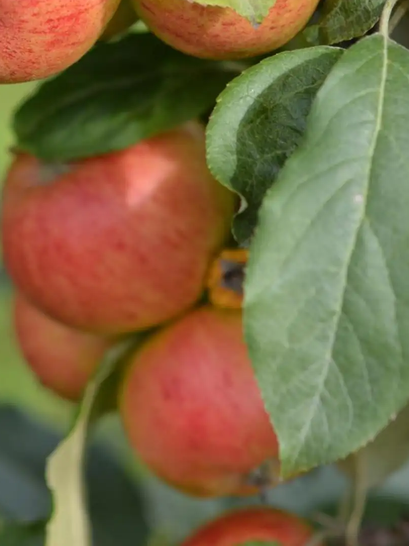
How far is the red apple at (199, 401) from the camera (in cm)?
92.6
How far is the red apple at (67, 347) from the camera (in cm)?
96.8
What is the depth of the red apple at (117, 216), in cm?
92.3
